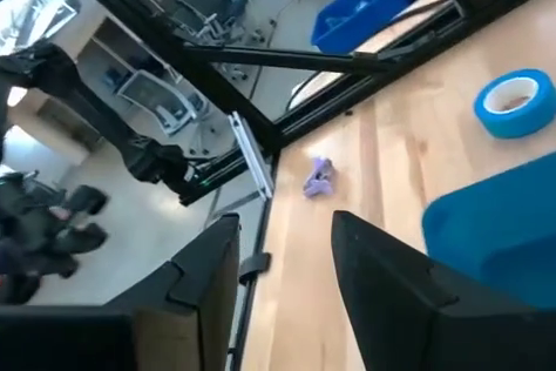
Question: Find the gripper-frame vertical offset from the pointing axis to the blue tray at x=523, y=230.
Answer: 8.6 cm down

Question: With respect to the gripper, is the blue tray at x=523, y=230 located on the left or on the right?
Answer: Right

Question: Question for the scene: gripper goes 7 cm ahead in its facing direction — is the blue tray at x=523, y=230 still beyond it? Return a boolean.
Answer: True

